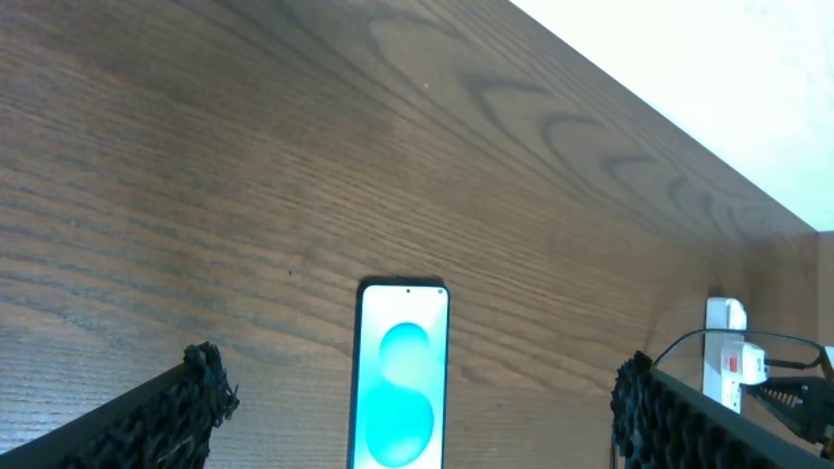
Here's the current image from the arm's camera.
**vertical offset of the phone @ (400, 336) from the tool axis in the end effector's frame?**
down: 12.7 centimeters

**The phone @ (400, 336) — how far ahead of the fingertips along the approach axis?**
approx. 17.0 centimeters

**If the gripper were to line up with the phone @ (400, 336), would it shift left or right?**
left

